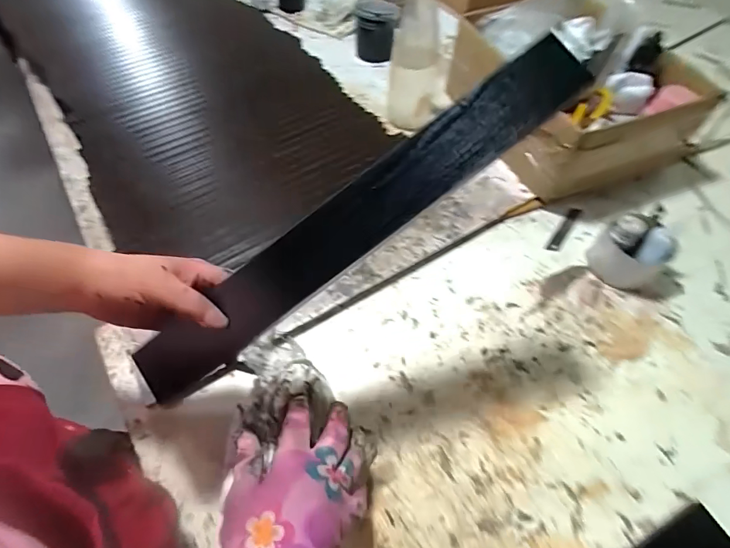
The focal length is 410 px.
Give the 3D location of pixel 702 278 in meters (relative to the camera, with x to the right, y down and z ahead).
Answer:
(0.449, 0.006, 0.543)

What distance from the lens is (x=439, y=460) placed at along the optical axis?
409 mm

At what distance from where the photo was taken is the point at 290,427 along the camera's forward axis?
1.096ft

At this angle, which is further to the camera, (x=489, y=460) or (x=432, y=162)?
(x=489, y=460)

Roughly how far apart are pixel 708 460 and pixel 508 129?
1.348 ft

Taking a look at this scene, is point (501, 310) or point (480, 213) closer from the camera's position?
point (501, 310)

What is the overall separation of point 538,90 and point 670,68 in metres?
0.489

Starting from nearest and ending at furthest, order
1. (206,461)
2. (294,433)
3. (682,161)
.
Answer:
(294,433), (206,461), (682,161)

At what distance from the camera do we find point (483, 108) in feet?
0.938

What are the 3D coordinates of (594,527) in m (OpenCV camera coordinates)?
(0.216, 0.237, 0.383)

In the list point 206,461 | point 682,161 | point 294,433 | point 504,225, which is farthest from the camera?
point 682,161

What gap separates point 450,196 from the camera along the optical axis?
0.597 m

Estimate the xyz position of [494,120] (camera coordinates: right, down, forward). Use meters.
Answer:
(0.089, -0.106, 0.282)

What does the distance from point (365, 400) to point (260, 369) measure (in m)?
0.121

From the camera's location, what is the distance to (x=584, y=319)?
50.8 cm

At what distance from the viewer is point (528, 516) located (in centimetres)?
38.5

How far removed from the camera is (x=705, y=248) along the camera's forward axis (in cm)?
56.9

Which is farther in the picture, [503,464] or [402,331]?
[402,331]

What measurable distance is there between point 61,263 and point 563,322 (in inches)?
20.43

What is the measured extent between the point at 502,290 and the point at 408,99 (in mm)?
346

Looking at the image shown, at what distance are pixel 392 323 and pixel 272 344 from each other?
144 millimetres

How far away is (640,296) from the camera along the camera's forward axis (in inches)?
20.96

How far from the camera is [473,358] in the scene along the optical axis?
475mm
